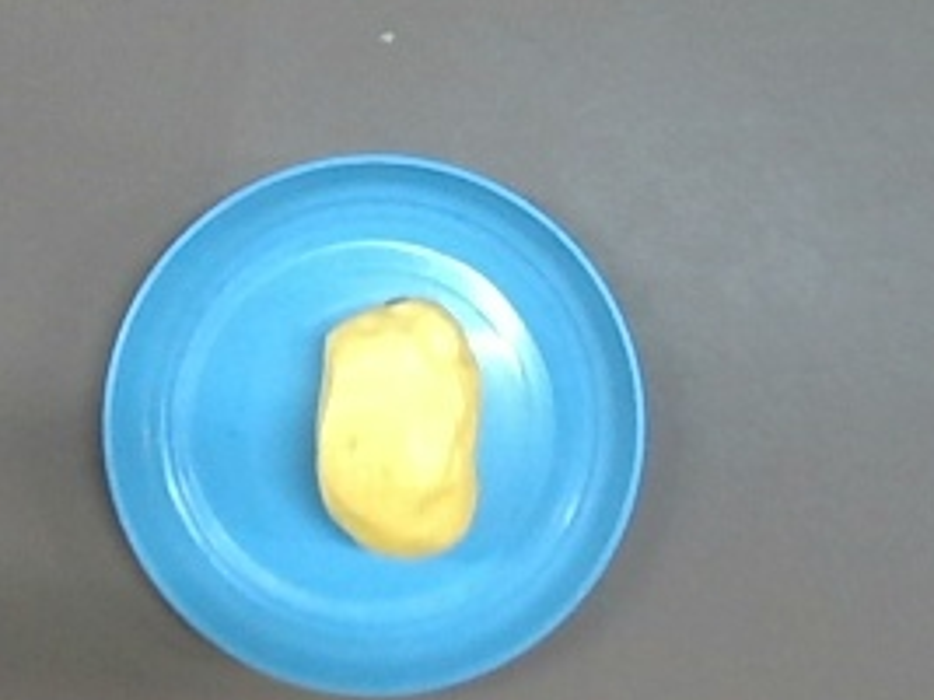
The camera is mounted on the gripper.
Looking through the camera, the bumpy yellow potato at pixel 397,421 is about 46 centimetres away.
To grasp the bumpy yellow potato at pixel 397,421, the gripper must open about 5 centimetres.
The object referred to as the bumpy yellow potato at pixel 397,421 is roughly 9 centimetres long.
